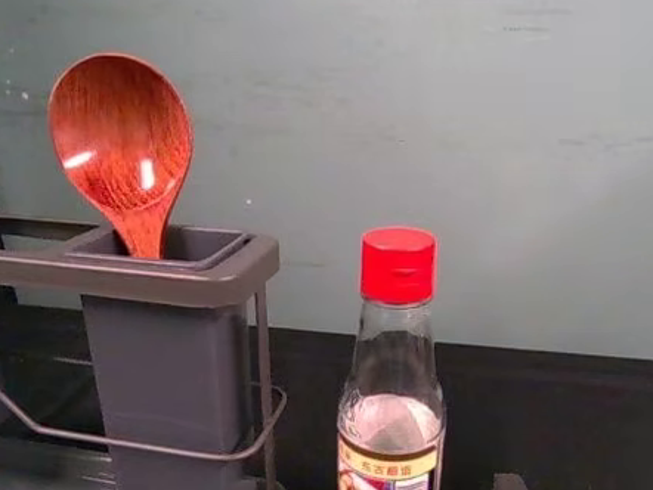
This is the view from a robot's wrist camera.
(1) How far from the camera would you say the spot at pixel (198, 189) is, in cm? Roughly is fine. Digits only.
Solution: 84
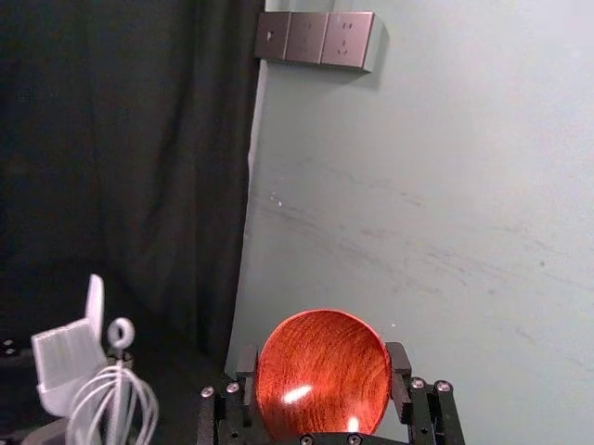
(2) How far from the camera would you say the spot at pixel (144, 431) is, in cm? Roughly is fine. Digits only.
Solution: 21
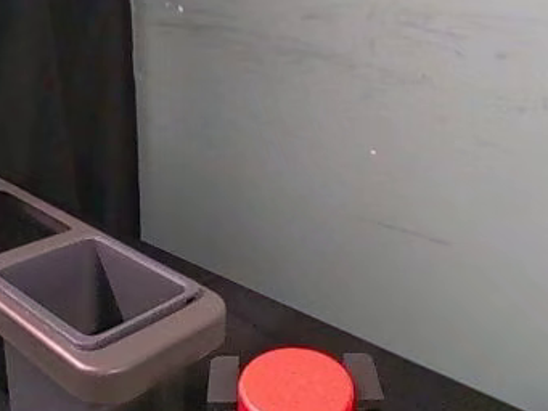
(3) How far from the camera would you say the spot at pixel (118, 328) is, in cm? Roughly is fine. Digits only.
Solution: 20
